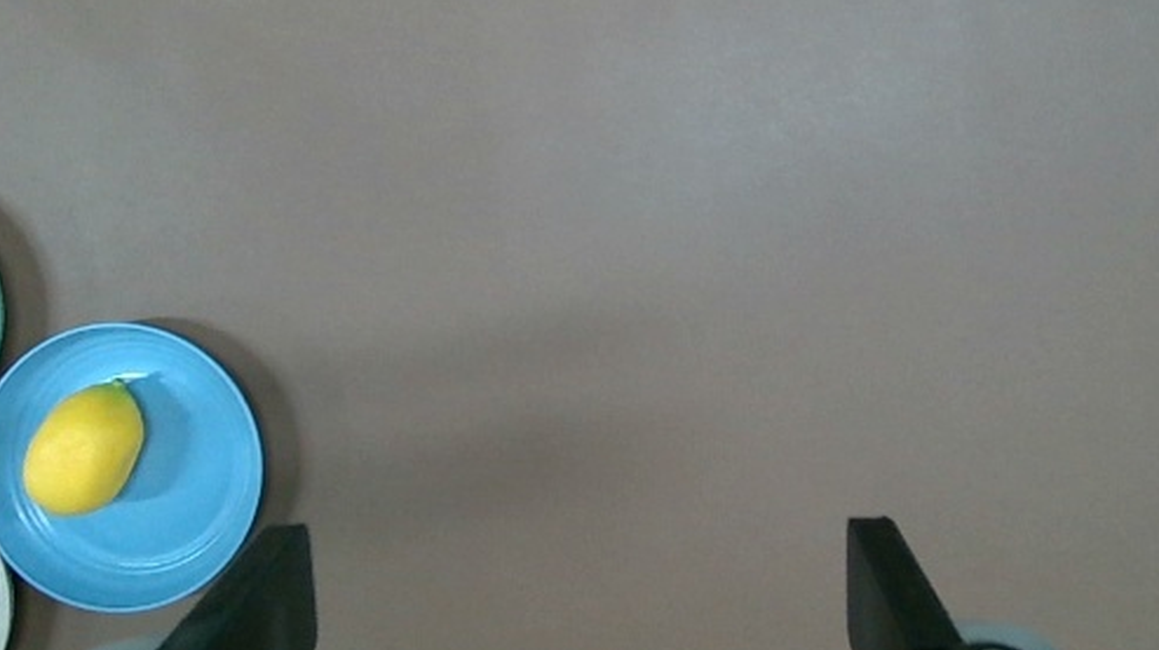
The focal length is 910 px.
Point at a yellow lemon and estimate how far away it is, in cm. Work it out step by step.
Location: (85, 447)
Edges: (45, 418), (128, 480)
Size in pixels = sqrt((128 - 45)^2 + (480 - 418)^2) = 104 px
Actual size: about 6.6 cm
Distance = focal length * actual size / size in pixels = 910 * 6.6 / 104 = 57.8 cm
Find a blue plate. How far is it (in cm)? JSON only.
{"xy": [181, 500], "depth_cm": 62.4}
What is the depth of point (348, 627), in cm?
63.8
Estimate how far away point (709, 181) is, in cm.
63.0
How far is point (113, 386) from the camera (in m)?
0.61
